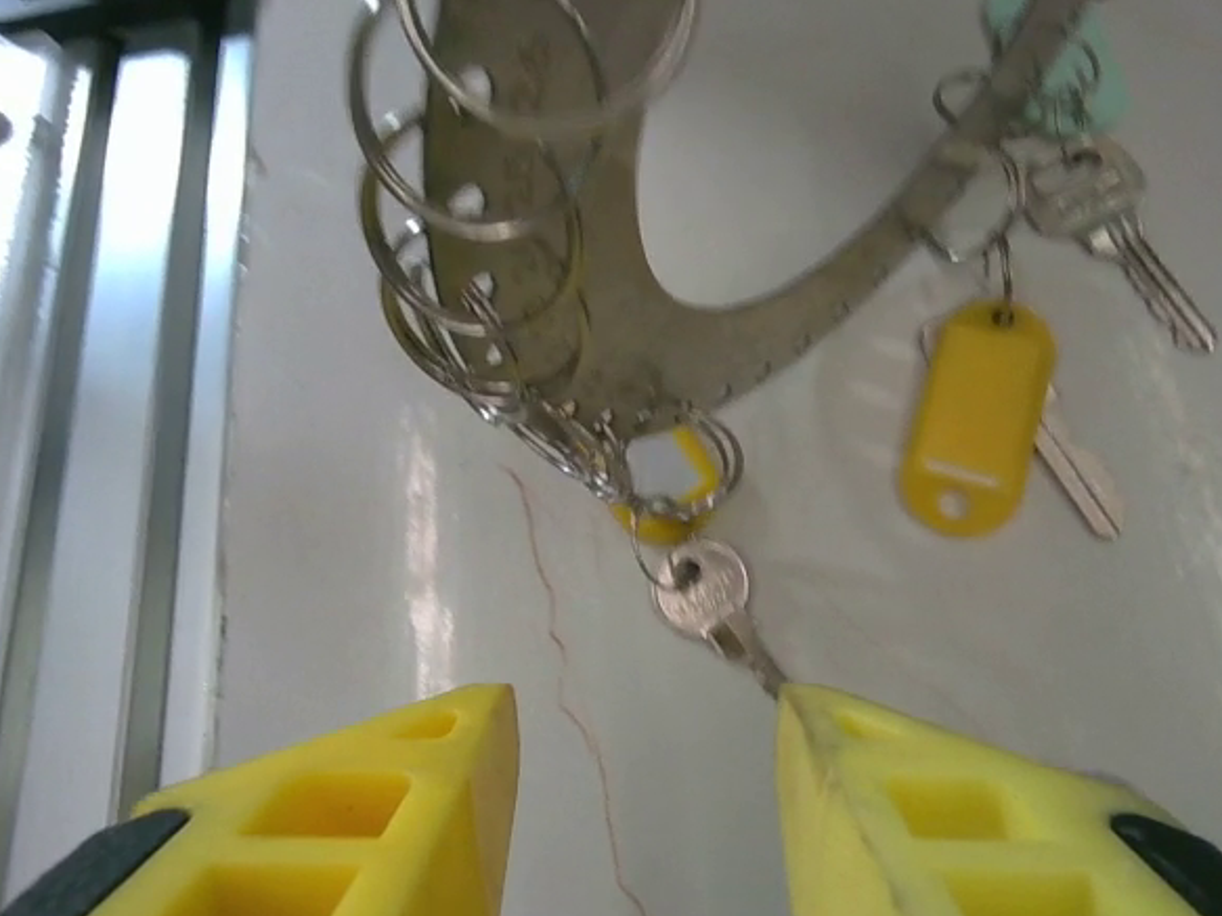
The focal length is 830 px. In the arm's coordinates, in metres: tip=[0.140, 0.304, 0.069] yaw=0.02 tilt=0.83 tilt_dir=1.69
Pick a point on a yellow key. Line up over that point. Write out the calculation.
Yellow key: pixel (971, 432)
Going straight down, the gripper lands at: (677, 733)
Offset right in the image ≈ 0.056 m
Offset up in the image ≈ 0.053 m
Image right, in the arm's axes = (cos(yaw), sin(yaw)) = (cos(0.02), sin(0.02)) = (1.000, 0.020)
Image up, in the arm's axes = (-sin(yaw), cos(yaw)) = (-0.020, 1.000)
Move = offset right × image right + offset up × image up = 0.056 × (1.000, 0.020) + 0.053 × (-0.020, 1.000) = (0.055, 0.054) m
Goal = tip + move = (0.140, 0.304) + (0.055, 0.054) = (0.195, 0.358) m
Distance to move = √(0.055² + 0.054²) = 0.077 m
Already lined up (within 0.02 m)? 0.077 ≥ 0.02, so no
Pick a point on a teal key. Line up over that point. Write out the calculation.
Teal key: pixel (1055, 116)
Going straight down, the gripper lands at: (677, 733)
Offset right in the image ≈ 0.085 m
Offset up in the image ≈ 0.127 m
Image right, in the arm's axes = (cos(yaw), sin(yaw)) = (cos(0.02), sin(0.02)) = (1.000, 0.020)
Image up, in the arm's axes = (-sin(yaw), cos(yaw)) = (-0.020, 1.000)
Move = offset right × image right + offset up × image up = 0.085 × (1.000, 0.020) + 0.127 × (-0.020, 1.000) = (0.082, 0.129) m
Goal = tip + move = (0.140, 0.304) + (0.082, 0.129) = (0.222, 0.433) m
Distance to move = √(0.082² + 0.129²) = 0.153 m
Already lined up (within 0.02 m)? 0.153 ≥ 0.02, so no
